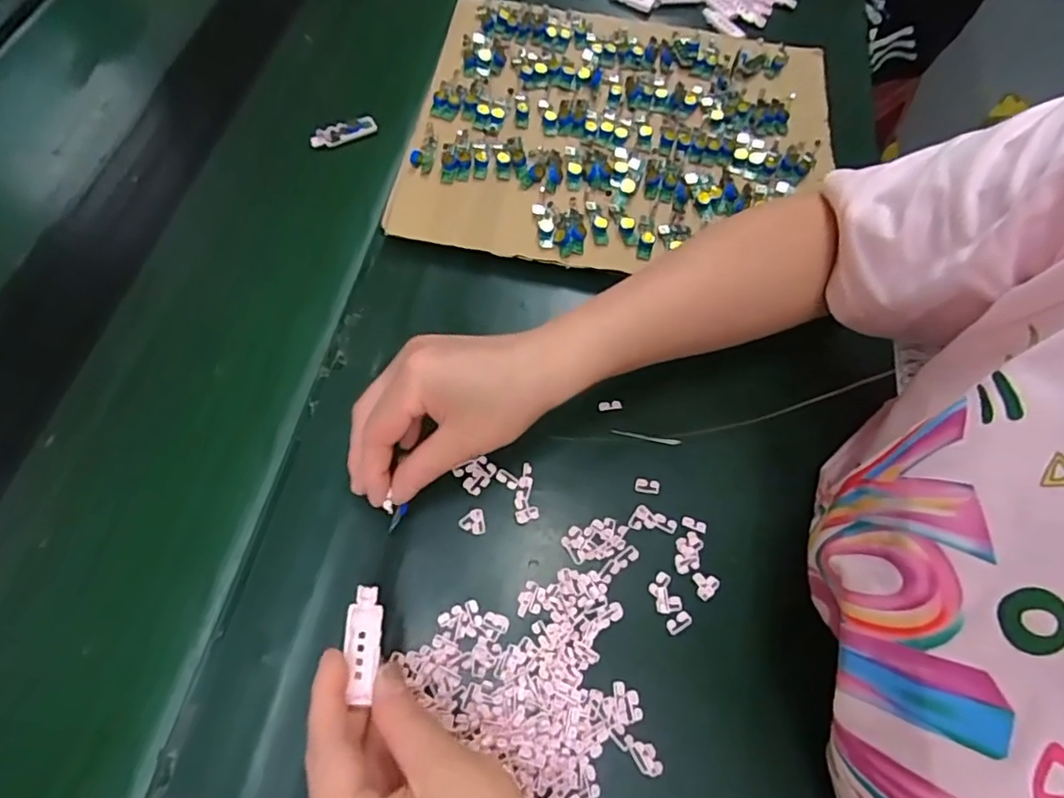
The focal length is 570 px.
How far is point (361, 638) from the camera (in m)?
0.272
